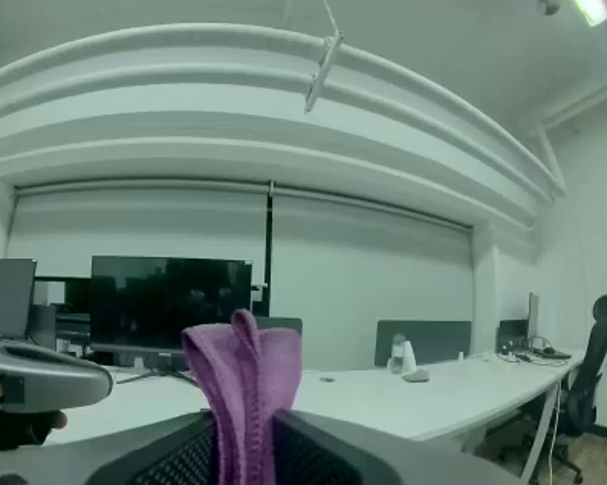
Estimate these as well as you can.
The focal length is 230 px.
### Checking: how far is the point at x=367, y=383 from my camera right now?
around 33.2 inches

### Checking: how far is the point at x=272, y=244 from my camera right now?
around 52.4 inches

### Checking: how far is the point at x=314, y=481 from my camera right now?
around 2.3 inches

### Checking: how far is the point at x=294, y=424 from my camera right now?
around 3.1 inches

